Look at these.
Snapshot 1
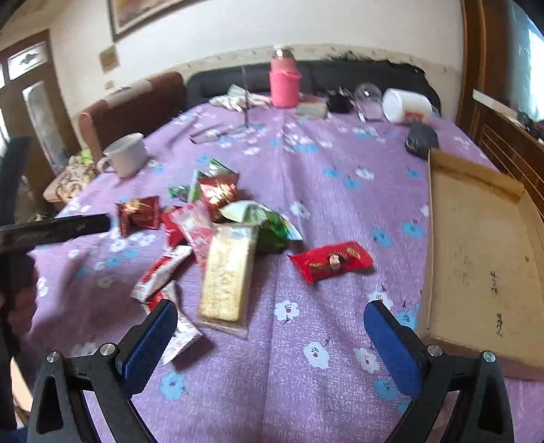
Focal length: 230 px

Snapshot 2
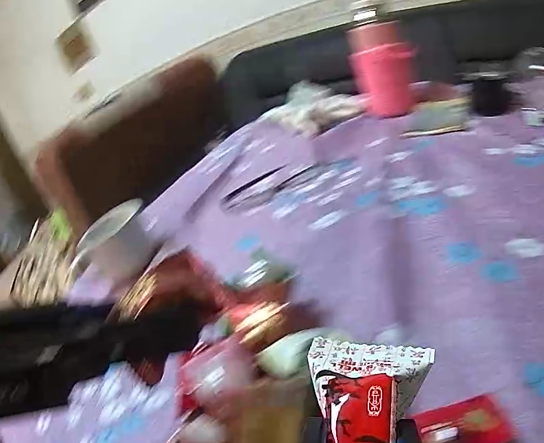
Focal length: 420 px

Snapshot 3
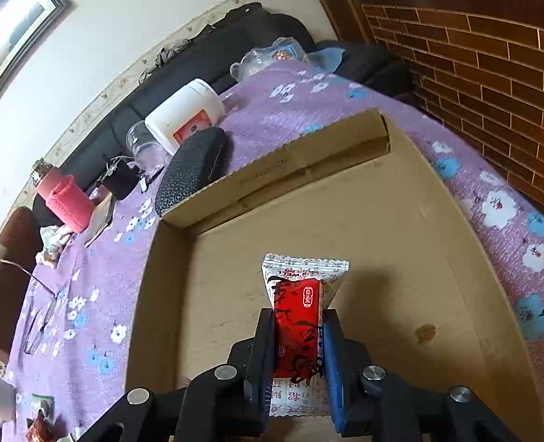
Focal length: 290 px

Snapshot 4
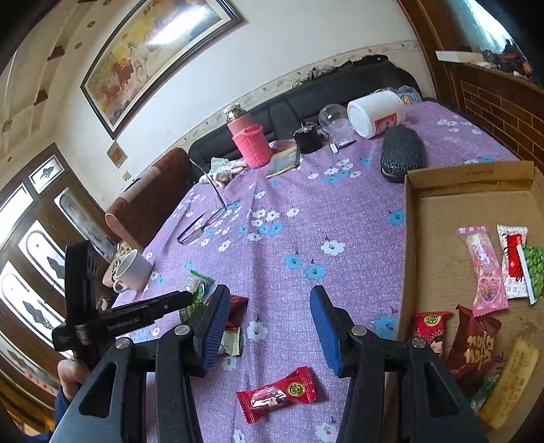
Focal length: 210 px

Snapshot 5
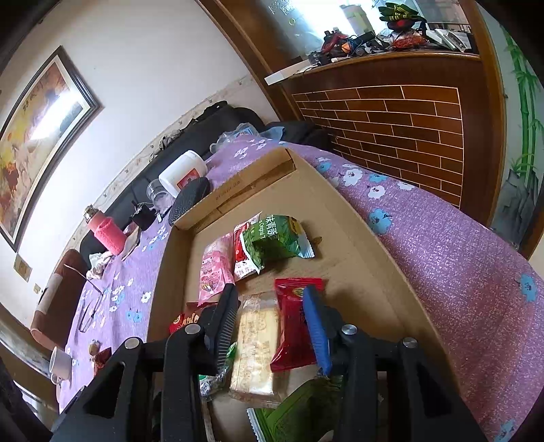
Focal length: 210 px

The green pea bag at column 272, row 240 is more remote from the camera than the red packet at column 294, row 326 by 54 millimetres.
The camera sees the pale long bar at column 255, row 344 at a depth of 134 millimetres.
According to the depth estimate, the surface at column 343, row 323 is 85 millimetres from the camera.
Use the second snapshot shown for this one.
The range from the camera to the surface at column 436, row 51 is 1351 millimetres.
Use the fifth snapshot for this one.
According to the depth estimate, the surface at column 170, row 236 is 282 millimetres from the camera.
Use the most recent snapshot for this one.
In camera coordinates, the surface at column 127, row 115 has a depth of 1175 millimetres.
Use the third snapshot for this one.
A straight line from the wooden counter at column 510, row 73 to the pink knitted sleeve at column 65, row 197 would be 1041 millimetres long.
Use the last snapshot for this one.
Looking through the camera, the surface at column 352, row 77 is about 578 millimetres away.
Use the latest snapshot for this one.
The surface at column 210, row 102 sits 1408 millimetres from the camera.
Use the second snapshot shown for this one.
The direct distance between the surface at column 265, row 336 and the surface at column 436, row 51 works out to 1414 millimetres.
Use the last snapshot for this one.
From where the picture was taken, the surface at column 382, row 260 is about 111 millimetres away.
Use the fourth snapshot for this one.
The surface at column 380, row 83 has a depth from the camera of 935 millimetres.
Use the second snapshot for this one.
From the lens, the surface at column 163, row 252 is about 487 millimetres away.
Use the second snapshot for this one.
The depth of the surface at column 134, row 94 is 1613 millimetres.
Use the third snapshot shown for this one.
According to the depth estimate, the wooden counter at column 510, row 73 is 447 millimetres from the camera.
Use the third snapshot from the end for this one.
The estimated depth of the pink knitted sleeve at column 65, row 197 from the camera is 482 millimetres.
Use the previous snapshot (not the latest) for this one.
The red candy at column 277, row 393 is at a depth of 131 millimetres.
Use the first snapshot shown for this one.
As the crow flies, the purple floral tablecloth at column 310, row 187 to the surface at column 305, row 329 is 177 millimetres.
